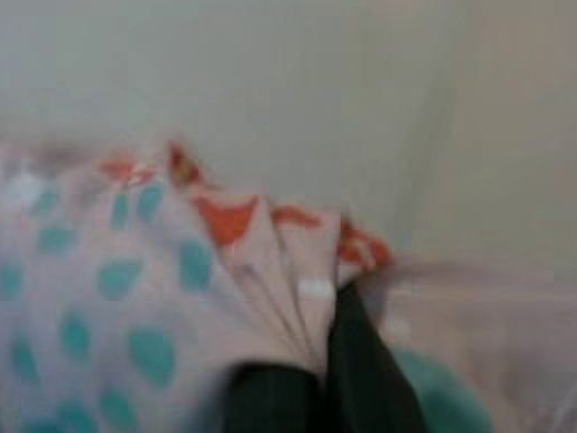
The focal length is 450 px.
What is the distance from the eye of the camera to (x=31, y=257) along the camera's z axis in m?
0.099

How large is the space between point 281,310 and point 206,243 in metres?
0.020

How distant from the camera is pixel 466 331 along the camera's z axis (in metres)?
0.108

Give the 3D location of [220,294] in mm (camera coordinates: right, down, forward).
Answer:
(-12, 13, 76)

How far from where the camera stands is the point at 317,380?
70 millimetres

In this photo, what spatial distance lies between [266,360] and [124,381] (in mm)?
27

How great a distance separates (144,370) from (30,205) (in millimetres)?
63

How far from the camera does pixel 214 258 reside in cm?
8.1

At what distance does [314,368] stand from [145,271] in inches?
1.41

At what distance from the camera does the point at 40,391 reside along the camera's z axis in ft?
0.285

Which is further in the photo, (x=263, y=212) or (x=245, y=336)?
(x=263, y=212)

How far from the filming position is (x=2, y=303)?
98mm

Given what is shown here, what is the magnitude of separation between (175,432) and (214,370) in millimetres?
14

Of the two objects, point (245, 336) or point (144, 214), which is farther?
point (144, 214)

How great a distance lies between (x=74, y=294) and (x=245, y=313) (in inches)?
1.47

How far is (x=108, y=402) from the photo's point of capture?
7.8cm

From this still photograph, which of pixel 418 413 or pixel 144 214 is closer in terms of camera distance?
pixel 418 413

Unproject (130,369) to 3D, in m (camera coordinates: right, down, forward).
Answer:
(-0.027, 0.026, 0.076)

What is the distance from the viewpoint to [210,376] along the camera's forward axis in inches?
2.67

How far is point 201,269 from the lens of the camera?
81 millimetres

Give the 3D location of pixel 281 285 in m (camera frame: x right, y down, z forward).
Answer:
(-0.001, 0.012, 0.078)
